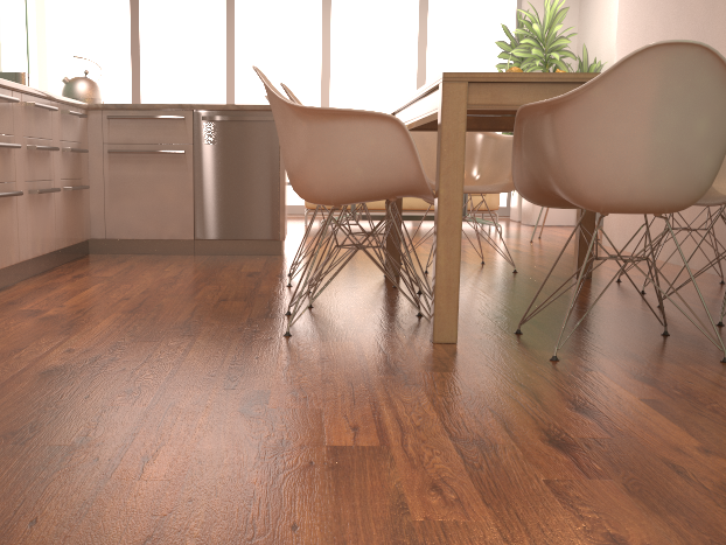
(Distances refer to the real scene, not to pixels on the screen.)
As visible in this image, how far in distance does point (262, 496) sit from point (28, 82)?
17.8ft

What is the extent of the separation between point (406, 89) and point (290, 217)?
185cm

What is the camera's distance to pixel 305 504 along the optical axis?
1632 millimetres

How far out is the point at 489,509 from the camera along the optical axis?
1640mm

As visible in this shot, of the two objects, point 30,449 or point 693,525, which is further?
point 30,449

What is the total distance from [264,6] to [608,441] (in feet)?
32.0

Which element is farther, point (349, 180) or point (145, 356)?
point (349, 180)

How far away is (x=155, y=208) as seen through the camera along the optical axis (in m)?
6.26

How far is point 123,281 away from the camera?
15.7 ft

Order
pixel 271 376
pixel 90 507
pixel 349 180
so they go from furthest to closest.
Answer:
1. pixel 349 180
2. pixel 271 376
3. pixel 90 507

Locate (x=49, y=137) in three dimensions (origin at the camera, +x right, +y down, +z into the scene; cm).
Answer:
(-161, -70, 526)

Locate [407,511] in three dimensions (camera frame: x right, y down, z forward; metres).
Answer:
(0.07, 0.38, 1.61)

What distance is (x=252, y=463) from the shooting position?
1.85 metres

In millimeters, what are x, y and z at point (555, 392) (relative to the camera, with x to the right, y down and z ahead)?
(465, 294, 2539)

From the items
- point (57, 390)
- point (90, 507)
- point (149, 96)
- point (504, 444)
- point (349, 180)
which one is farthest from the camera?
point (149, 96)

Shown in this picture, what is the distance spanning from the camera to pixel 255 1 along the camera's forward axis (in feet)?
36.7

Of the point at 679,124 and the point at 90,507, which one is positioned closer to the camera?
the point at 90,507

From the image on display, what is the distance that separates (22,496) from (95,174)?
15.8ft

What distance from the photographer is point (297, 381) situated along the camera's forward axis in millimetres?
2603

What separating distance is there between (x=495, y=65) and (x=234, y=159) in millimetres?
5495

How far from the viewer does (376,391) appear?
8.21 feet

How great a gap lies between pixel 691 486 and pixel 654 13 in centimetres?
540

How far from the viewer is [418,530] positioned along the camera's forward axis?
1531 mm
